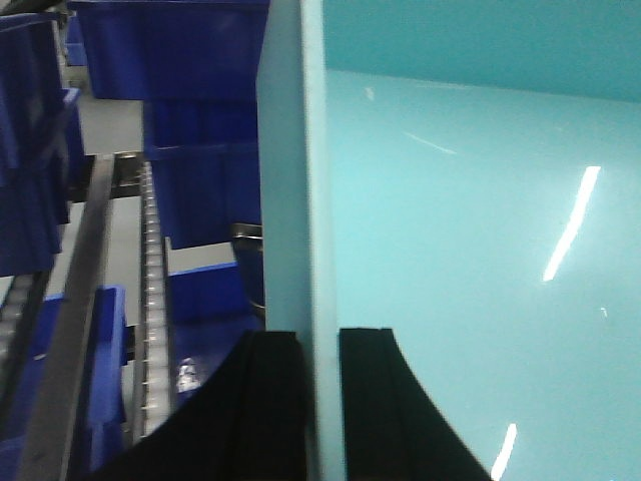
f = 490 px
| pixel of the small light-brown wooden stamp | small light-brown wooden stamp not found |
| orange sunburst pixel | not in the image |
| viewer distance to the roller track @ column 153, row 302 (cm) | 65 |
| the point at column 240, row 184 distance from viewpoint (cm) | 79 |
